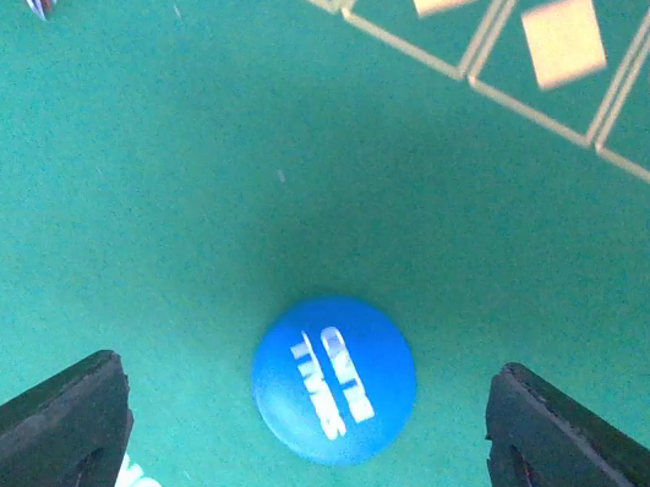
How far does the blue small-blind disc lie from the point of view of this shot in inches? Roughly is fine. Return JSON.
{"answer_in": 6}
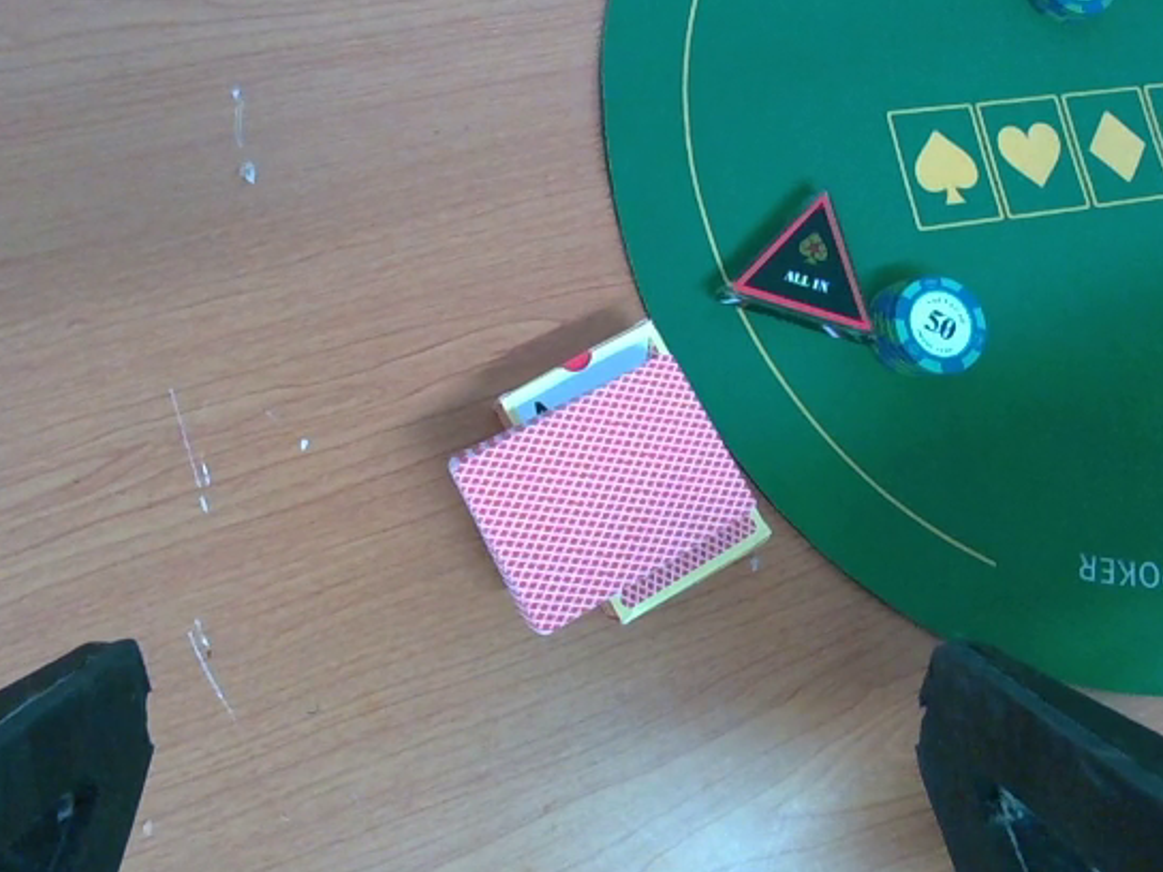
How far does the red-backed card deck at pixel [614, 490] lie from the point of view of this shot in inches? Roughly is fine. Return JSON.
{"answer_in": 11}
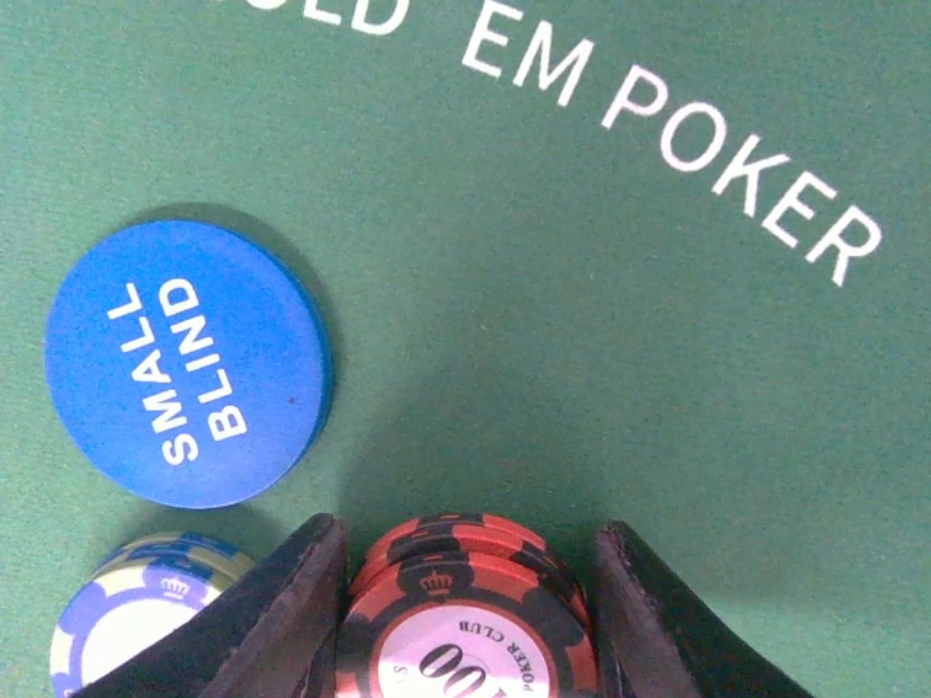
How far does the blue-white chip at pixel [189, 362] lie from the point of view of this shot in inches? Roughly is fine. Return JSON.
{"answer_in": 4}
